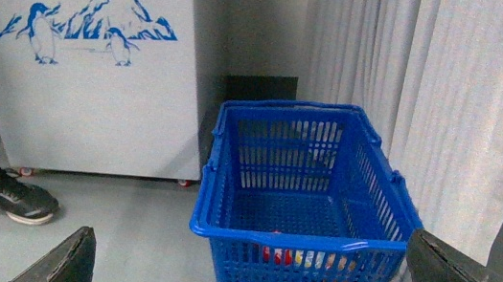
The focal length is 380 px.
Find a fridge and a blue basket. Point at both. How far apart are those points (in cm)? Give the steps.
Fridge: pixel (83, 48), depth ~ 85.2 cm
Blue basket: pixel (303, 210), depth ~ 89.1 cm
Gap in the image plane ~ 62.2 cm
Depth gap = 89.1 - 85.2 = 3.9 cm
Total distance = sqrt(gap in the image plane**2 + depth gap**2) = sqrt(62.2**2 + 3.9**2) = 62.3 cm
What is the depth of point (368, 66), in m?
0.733
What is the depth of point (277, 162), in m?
0.898
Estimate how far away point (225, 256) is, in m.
0.608
